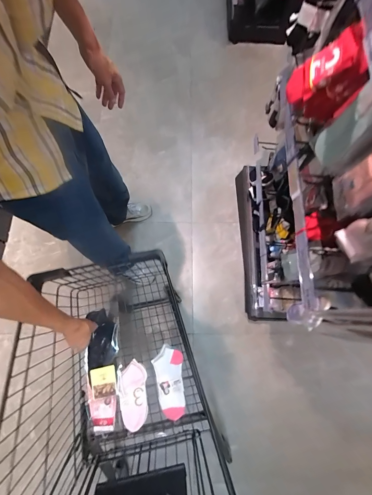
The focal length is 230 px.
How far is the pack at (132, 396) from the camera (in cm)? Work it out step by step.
Edge pixels: (132, 359), (135, 432)
Physical size: about 22.0 cm
Size in pixels = sqrt((135 - 132)^2 + (432 - 359)^2) = 73 px
Depth = focal length * physical size / size in pixels = 230 * 22.0 / 73 = 69.3 cm
